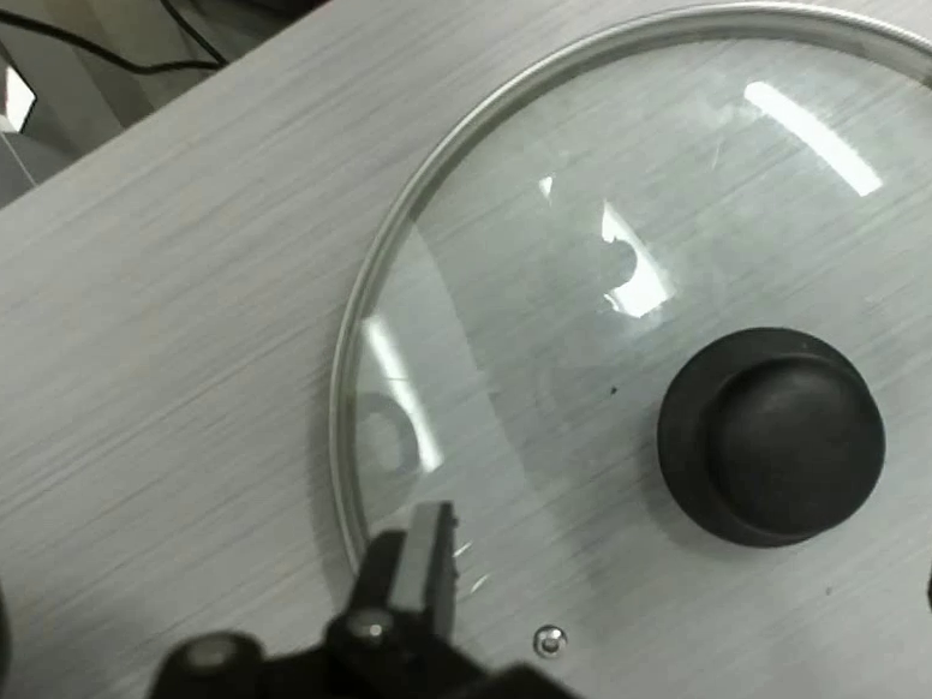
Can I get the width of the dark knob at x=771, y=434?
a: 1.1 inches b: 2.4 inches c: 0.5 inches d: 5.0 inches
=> b
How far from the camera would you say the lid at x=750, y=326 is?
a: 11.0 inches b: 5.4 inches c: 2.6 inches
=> a
